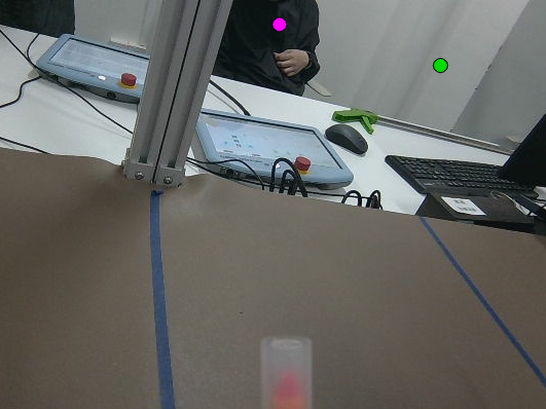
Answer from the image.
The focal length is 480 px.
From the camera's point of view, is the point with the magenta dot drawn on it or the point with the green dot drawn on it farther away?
point with the green dot drawn on it
